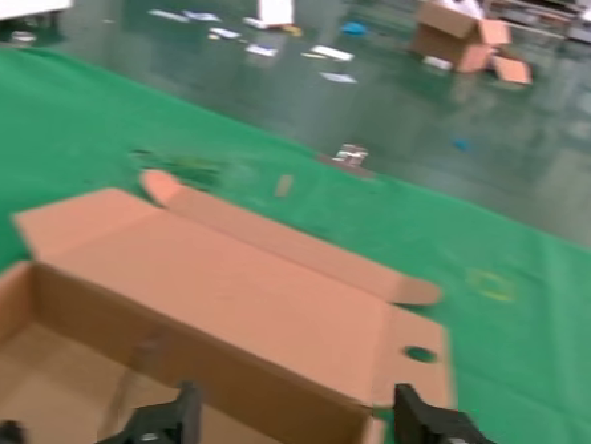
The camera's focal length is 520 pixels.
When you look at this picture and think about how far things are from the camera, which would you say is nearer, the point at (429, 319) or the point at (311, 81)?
the point at (429, 319)
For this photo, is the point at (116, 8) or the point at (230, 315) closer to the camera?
the point at (230, 315)
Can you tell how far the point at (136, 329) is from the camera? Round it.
33 cm
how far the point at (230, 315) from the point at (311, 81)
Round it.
317 cm
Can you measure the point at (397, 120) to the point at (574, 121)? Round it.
178 cm
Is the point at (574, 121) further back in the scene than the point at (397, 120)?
yes
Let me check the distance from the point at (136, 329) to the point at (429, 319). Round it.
25 cm
